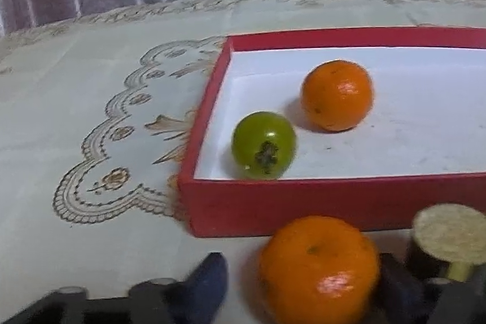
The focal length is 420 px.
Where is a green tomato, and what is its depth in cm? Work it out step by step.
Position in the image: (263, 143)
Opposite edges: (231, 145), (295, 145)
Span in pixels = 295 - 231 = 64 px
Physical span: about 3.2 cm
Depth = focal length * physical span / span in pixels = 420 * 3.2 / 64 = 21.0 cm
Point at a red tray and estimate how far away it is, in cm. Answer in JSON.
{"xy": [467, 107], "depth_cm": 27.8}
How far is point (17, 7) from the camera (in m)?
0.726
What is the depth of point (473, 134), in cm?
25.1
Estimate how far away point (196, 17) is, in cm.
49.0
